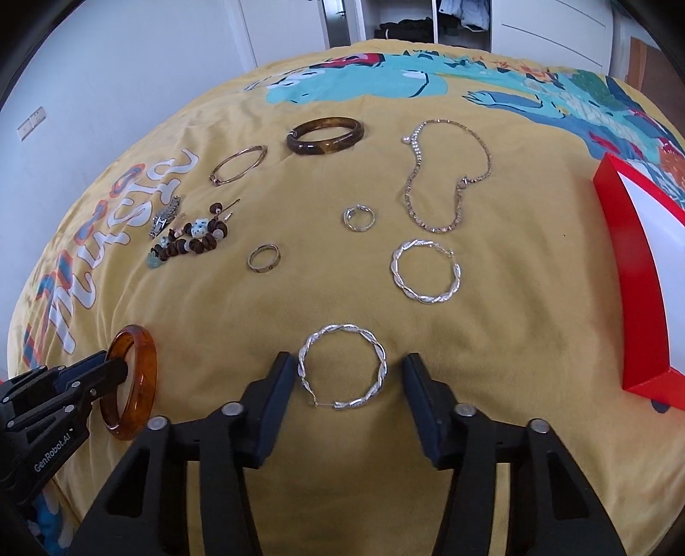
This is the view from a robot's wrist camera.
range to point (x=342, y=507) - 0.078 metres.
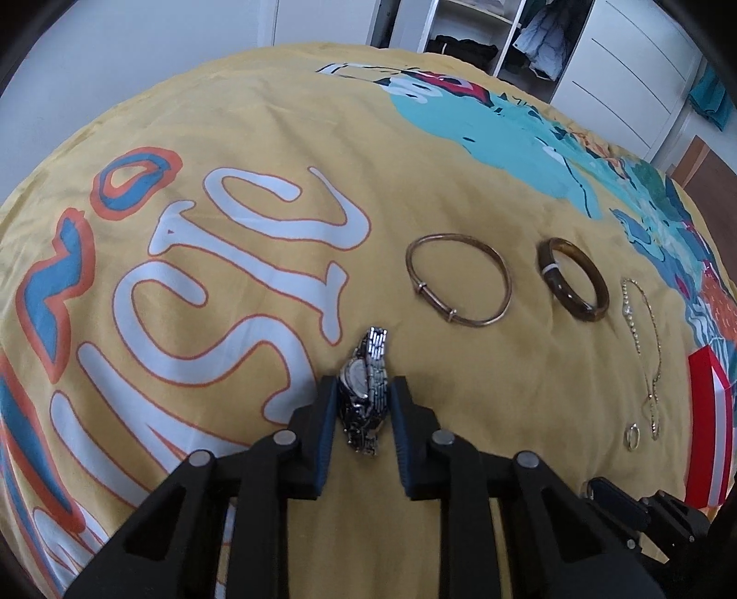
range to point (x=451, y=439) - 0.076 metres.
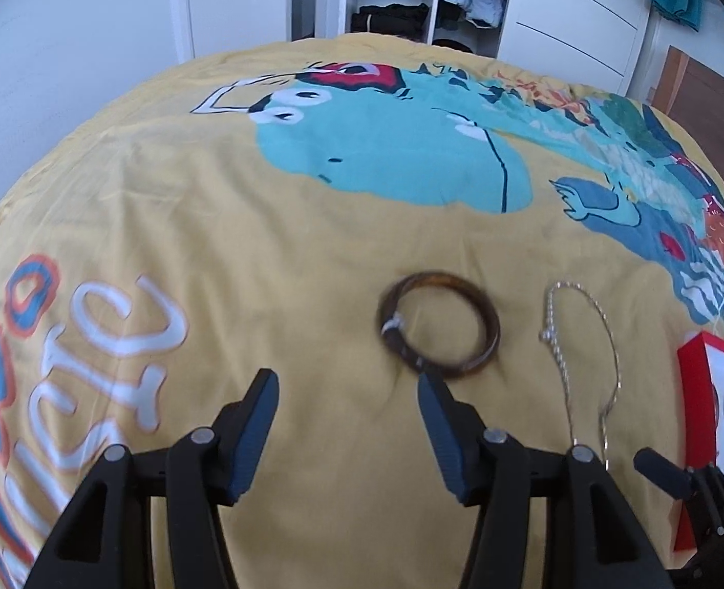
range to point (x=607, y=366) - 0.180 metres.
